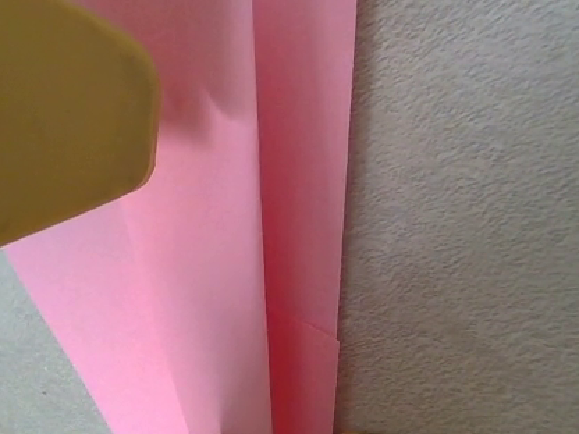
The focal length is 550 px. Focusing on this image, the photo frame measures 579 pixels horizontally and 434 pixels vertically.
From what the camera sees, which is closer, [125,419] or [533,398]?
[533,398]

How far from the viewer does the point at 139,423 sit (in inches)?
4.57

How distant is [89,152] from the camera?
0.174 ft

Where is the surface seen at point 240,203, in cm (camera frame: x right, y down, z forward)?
(-0.8, -0.2, 8.7)

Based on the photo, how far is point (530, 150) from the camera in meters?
0.07

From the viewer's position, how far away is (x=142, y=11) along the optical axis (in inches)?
3.55

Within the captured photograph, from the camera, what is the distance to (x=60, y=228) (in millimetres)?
120

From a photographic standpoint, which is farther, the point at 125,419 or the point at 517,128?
the point at 125,419

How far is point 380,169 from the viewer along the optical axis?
0.255 ft

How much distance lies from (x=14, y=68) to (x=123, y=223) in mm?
63

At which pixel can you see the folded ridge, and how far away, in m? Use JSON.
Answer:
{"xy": [260, 238], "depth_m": 0.087}

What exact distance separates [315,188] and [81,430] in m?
0.09

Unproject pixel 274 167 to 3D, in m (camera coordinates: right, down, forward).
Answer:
(-0.002, -0.007, 0.085)

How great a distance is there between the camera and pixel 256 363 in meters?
0.09

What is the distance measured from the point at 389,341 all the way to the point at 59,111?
0.06 meters

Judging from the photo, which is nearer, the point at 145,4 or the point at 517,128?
the point at 517,128

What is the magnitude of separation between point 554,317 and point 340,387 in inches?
1.38

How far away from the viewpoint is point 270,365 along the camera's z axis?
0.296 ft
